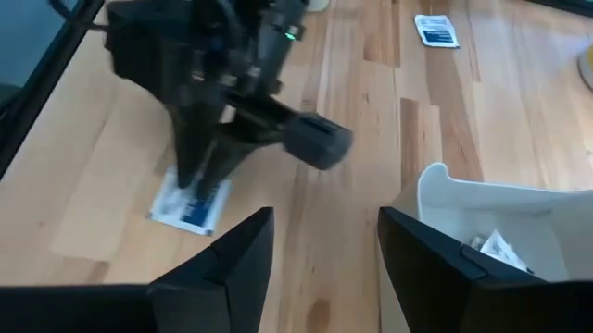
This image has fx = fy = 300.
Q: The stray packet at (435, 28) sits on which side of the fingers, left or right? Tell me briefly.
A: To grasp the stray packet at (435, 28), the jaws have to slide right.
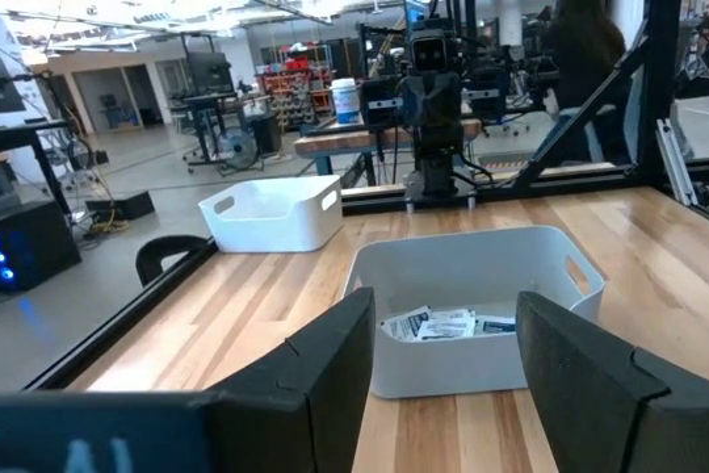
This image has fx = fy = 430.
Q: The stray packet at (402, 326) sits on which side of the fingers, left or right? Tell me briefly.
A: To grasp the stray packet at (402, 326), the jaws have to slide left.
